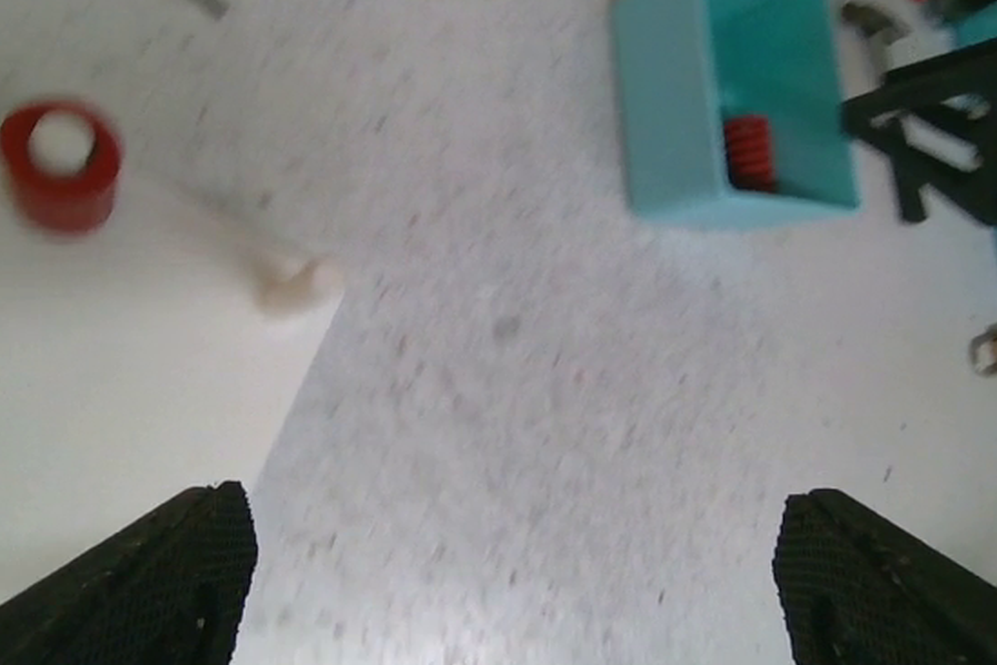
[INFO] end effector tip to the upright red spring @ (59, 166) distance: 16.7 centimetres
[INFO] required lateral move for the white plate @ (53, 416): left
[INFO] forward reach from the gripper tips to the white plate @ (53, 416): 11.3 centimetres
[INFO] Euclidean distance to the bare white peg @ (325, 278) from fingertips: 13.9 centimetres
